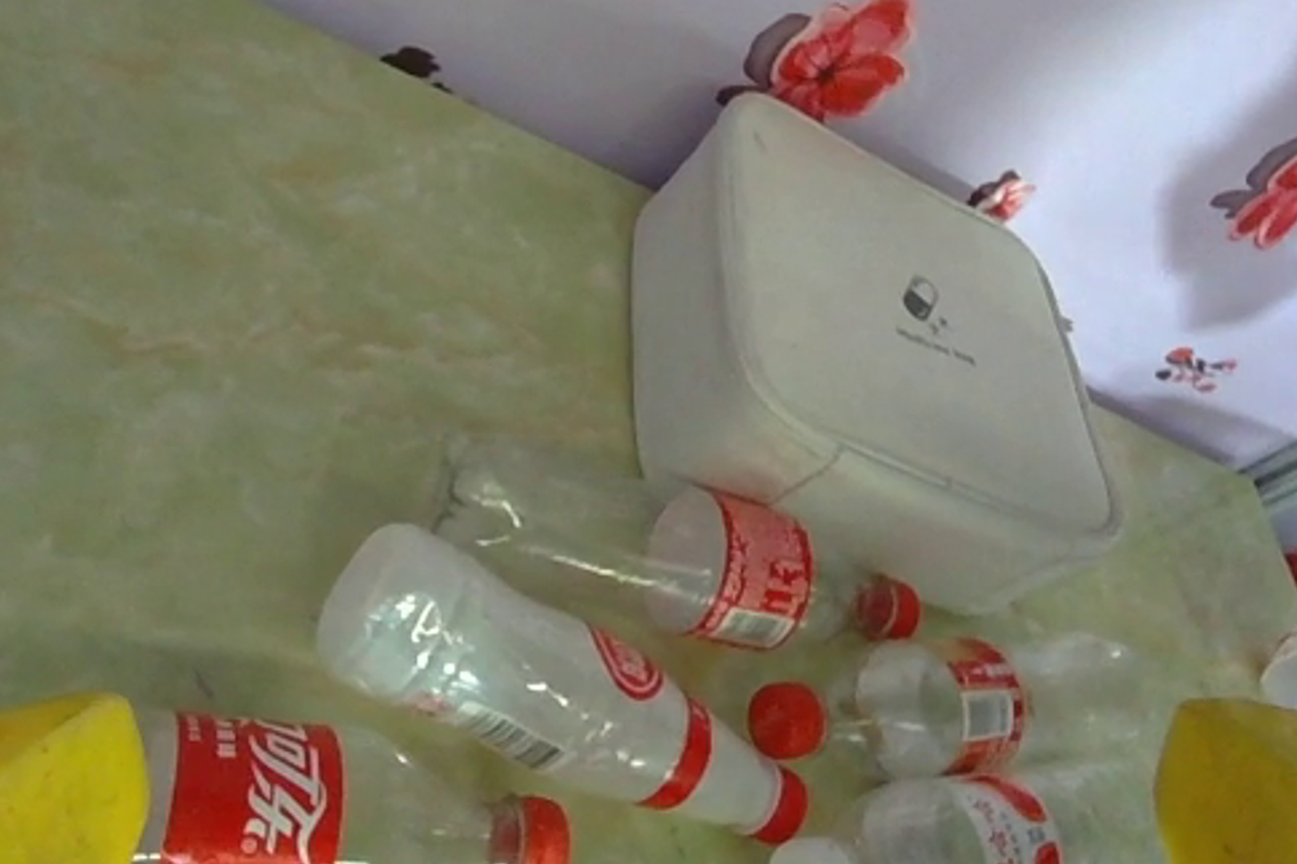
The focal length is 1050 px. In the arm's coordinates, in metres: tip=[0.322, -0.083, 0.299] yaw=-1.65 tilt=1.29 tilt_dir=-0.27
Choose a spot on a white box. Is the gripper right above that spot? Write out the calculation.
White box: at (851, 343)
Spot straight below the gripper: below the image
Gap right in the image ≈ 0.231 m
Gap up in the image ≈ 0.296 m
Image right, in the arm's axes = (cos(yaw), sin(yaw)) = (cos(-1.65), sin(-1.65)) = (-0.079, -0.997)
Image up, in the arm's axes = (-sin(yaw), cos(yaw)) = (0.997, -0.079)
Move = gap right * image right + gap up * image up = 0.231 * (-0.079, -0.997) + 0.296 * (0.997, -0.079) = (0.277, -0.254) m
Target = tip + move = (0.322, -0.083) + (0.277, -0.254) = (0.599, -0.337) m
Distance to move = sqrt(0.277^2 + (-0.254)^2) = 0.376 m
Lined up (within 0.02 m)? 0.376 >= 0.02, so no
